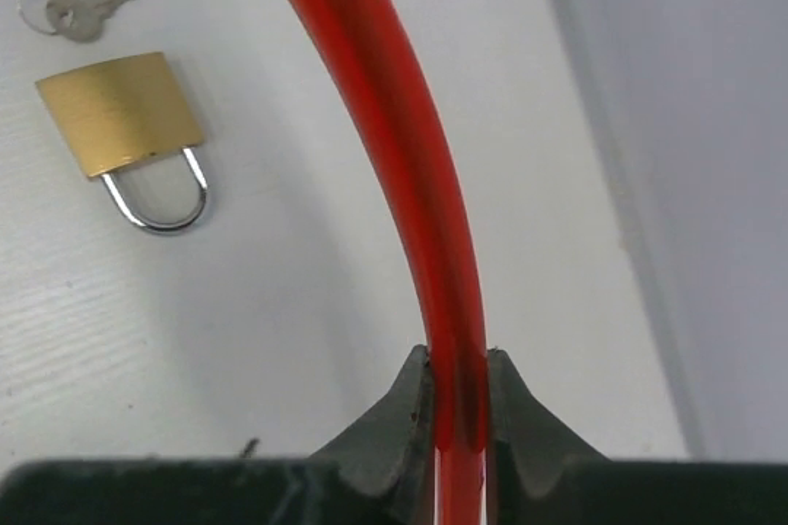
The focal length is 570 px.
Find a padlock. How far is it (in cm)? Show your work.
Pixel: (121, 113)
Edges: (82, 169), (192, 114)
Size in pixels = sqrt((192 - 82)^2 + (169 - 114)^2) = 123 px
Physical size: about 4.7 cm
Distance from the camera = focal length * physical size / size in pixels = 570 * 4.7 / 123 = 21.8 cm
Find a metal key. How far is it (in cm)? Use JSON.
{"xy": [76, 18], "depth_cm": 22.9}
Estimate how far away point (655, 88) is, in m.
0.355
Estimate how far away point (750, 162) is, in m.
0.325
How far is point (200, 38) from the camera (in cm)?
25.3
